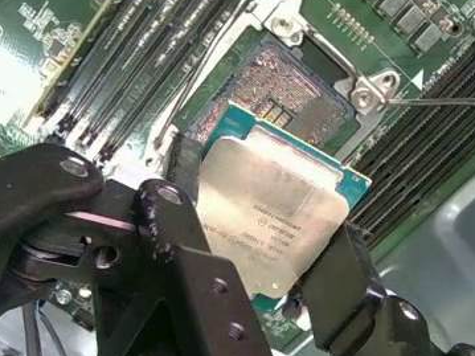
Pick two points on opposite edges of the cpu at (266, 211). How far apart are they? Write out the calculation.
Physical size ≈ 4.0 cm
Edge pixels: (200, 168), (322, 248)
Size in the image = sqrt((322 - 200)^2 + (248 - 168)^2) = 146 px
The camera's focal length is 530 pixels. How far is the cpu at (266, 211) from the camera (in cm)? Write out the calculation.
Distance from the camera = focal length * physical size / size in the image = 530 * 4.0 / 146 = 14.5 cm
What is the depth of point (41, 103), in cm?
22.7
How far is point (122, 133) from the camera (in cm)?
23.2
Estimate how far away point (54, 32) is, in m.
0.21
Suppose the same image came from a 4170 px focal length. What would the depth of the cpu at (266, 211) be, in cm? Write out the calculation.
Distance from the camera = focal length * physical size / size in the image = 4170 * 4.0 / 146 = 114.2 cm
